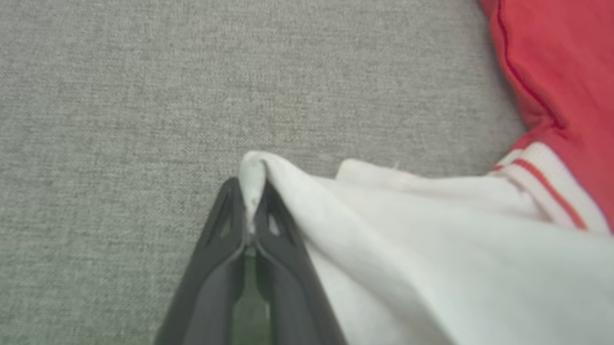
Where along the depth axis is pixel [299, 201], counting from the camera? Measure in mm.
Approximately 89 millimetres.
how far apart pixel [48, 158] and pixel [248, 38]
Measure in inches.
3.0 inches or so.
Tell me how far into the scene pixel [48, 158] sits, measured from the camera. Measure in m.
Depth: 0.097 metres.
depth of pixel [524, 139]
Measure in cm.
About 12.6 centimetres.
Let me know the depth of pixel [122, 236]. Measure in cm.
Roughly 9.2 centimetres.
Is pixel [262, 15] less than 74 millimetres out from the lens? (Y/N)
N
